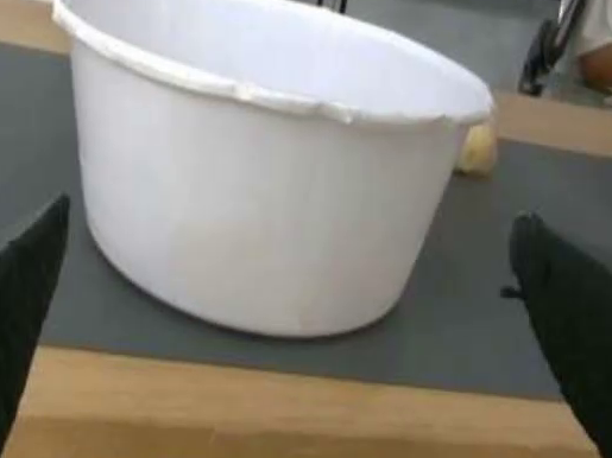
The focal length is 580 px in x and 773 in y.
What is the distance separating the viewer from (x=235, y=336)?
0.898 ft

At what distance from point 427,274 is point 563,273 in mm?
262

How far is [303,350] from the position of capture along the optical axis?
0.916 ft

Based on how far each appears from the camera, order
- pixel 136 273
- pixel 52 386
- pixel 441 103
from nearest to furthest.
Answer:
pixel 52 386
pixel 136 273
pixel 441 103

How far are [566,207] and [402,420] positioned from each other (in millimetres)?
343

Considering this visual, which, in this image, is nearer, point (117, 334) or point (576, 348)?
point (576, 348)

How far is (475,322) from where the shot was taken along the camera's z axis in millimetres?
341

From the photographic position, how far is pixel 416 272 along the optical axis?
37.4 cm

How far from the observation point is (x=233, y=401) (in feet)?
0.79

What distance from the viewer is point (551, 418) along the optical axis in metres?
0.29

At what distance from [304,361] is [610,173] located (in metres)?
0.52

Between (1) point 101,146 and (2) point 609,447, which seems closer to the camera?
(2) point 609,447

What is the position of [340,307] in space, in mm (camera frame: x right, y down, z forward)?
(16, 28, 280)

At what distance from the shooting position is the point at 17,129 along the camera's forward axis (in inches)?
15.84

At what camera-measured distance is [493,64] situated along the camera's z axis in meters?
3.37

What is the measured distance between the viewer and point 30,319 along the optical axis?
4.14 inches

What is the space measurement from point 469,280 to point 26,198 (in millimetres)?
277

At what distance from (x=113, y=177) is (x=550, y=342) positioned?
19.0cm

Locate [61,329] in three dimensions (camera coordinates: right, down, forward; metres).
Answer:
(-0.109, 0.033, 0.247)

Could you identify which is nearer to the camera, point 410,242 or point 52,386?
point 52,386

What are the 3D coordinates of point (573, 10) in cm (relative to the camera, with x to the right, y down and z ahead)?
(95.4, -59.2, 218.6)

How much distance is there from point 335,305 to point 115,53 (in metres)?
0.13

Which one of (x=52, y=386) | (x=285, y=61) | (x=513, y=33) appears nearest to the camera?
(x=52, y=386)
